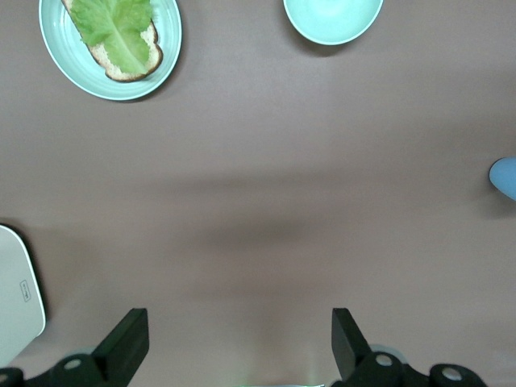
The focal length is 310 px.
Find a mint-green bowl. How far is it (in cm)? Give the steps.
Position in the image: (326, 22)
Endpoints: (292, 22), (372, 22)
Apparent span = 372 - 292 = 80 px
Real span ~ 10.8 cm
Distance = focal length * real span / apparent span = 310 * 10.8 / 80 = 41.9 cm
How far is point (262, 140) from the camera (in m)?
0.517
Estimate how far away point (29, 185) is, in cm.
53.1
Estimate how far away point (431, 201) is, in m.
0.548
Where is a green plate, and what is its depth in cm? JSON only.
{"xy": [70, 54], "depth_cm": 46.8}
